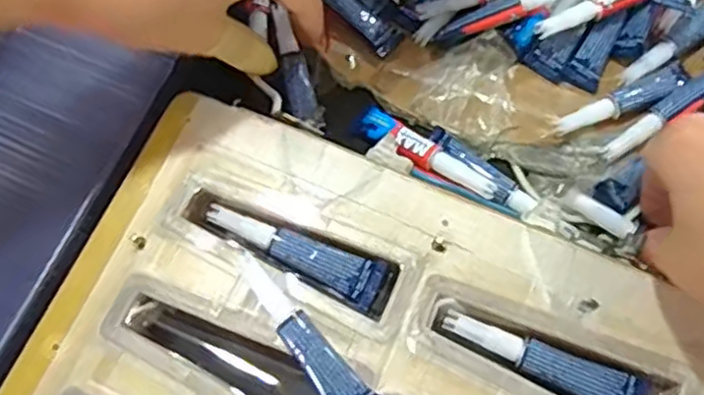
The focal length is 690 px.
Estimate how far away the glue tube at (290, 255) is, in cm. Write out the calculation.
Endpoints: (205, 223), (388, 290)
True size ~ 8.3 cm
Size in the image = sqrt((388 - 205)**2 + (290 - 223)**2) = 195 px
Distance from the camera = focal length * true size / size in the image = 690 * 8.3 / 195 = 29.4 cm
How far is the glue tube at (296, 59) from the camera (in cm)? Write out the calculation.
Endpoints: (272, 3), (310, 128)
True size ~ 6.7 cm
Size in the image = sqrt((310 - 272)**2 + (128 - 3)**2) = 131 px
Distance from the camera = focal length * true size / size in the image = 690 * 6.7 / 131 = 35.3 cm
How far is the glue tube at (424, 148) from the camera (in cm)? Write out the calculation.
Endpoints: (359, 115), (493, 198)
True size ~ 7.5 cm
Size in the image = sqrt((493 - 359)**2 + (198 - 115)**2) = 158 px
Distance from the camera = focal length * true size / size in the image = 690 * 7.5 / 158 = 32.8 cm
